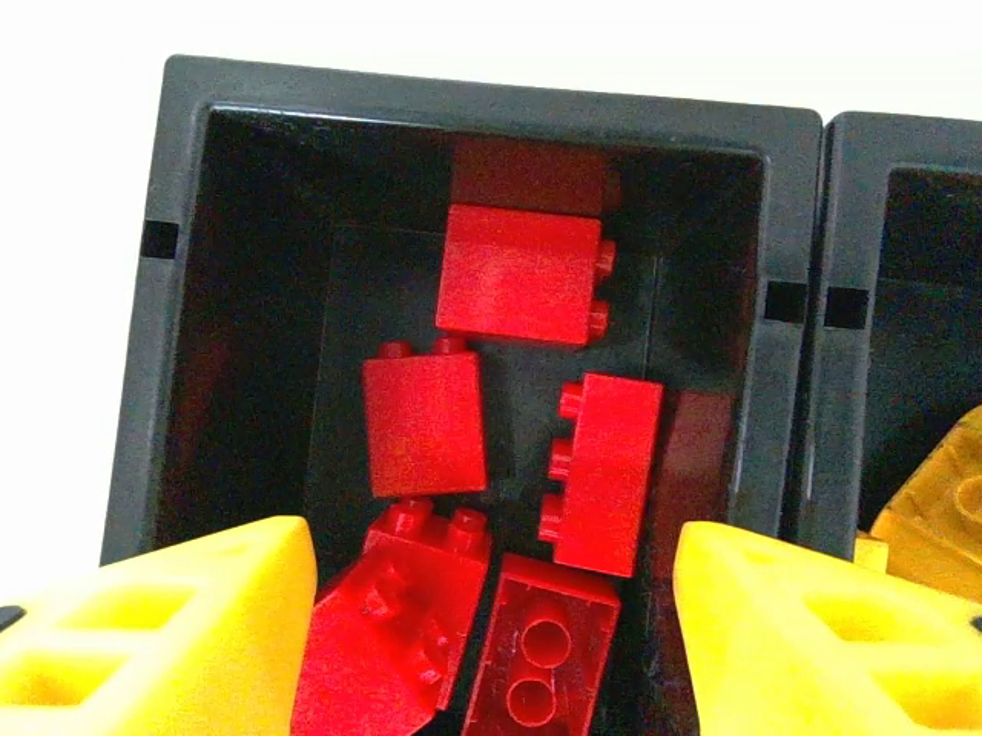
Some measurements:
> check: width of one of the red legos < 2.2 cm? Answer yes or no.
no
> Please report the distance between the lens and the red legos.
~15.0 cm
